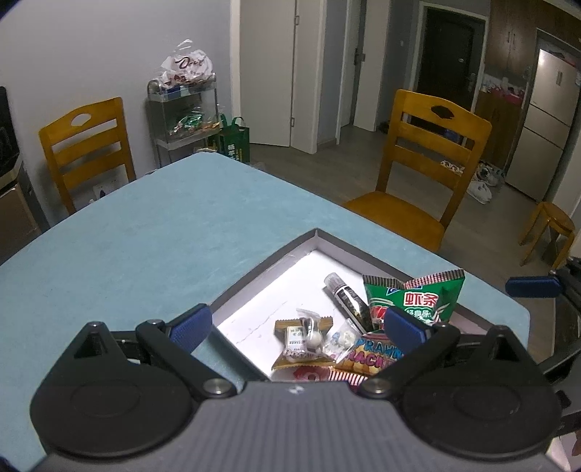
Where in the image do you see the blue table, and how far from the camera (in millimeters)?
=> (145, 232), 395 millimeters
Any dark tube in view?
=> yes
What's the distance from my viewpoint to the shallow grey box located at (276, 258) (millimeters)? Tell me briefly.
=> From the lens, the shallow grey box located at (276, 258) is about 322 millimeters away.
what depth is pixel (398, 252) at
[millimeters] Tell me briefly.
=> Seen from the camera, pixel (398, 252) lies at a depth of 379 millimeters.
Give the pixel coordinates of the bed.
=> I'd need a view that shows the bed, and this one doesn't.
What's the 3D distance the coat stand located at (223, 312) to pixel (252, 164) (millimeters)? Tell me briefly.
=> I can't tell, because I don't see any coat stand.
